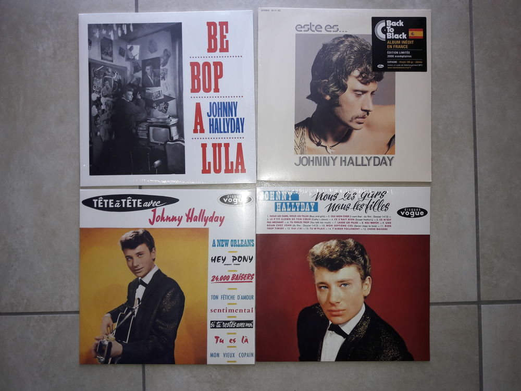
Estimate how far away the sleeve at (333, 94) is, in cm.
76.9
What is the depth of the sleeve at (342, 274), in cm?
76.4
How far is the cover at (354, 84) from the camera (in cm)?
76.9
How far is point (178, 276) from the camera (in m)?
0.760
